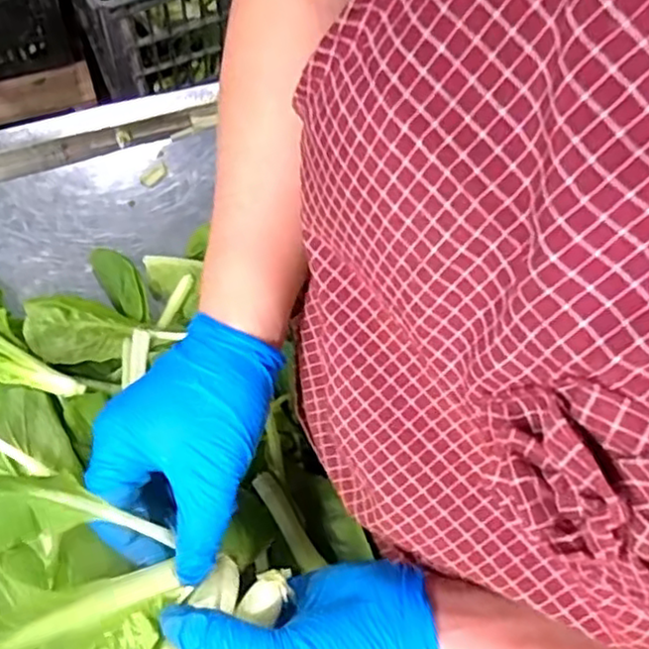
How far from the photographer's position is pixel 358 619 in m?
0.32

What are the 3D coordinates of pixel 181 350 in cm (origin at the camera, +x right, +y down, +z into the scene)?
(-7.4, 1.3, 34.7)

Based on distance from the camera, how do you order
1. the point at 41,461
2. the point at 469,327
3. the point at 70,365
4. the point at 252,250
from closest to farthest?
the point at 469,327, the point at 252,250, the point at 41,461, the point at 70,365

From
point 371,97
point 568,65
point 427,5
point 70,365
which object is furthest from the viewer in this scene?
point 70,365

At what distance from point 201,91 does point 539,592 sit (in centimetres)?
44.1

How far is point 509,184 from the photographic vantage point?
20.3cm

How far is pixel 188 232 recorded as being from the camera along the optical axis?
55.3 cm

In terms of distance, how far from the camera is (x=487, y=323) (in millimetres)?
229

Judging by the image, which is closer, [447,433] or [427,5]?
[427,5]

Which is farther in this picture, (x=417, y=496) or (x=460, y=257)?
(x=417, y=496)

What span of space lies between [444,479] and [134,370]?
0.26 m

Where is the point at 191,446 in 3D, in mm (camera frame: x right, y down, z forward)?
(-64, 58, 322)

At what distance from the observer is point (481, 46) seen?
0.19 meters

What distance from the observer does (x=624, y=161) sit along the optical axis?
0.569 feet

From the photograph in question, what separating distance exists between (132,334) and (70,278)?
0.265ft

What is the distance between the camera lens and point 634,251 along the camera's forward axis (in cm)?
18.6

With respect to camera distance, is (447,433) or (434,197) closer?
(434,197)

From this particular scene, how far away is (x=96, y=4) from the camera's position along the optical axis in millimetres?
851

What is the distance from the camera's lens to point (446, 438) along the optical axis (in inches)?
11.88

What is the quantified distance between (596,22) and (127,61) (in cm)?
91.3

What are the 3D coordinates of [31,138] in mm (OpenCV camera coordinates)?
(-238, -151, 527)

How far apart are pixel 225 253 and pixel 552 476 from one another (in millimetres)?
184
